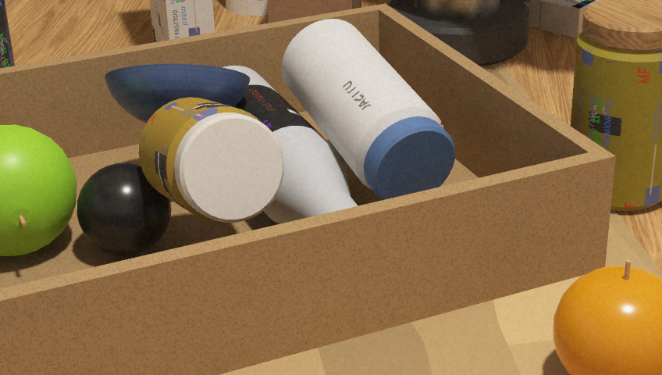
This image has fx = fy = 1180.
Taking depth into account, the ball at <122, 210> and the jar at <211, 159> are 0.095 m apart.
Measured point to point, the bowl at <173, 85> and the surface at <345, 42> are 0.114 m apart.
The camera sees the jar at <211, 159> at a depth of 0.621 m.
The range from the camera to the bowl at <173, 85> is 0.722 m.
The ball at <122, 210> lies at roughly 0.690 m from the camera.
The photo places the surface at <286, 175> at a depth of 0.711 m.
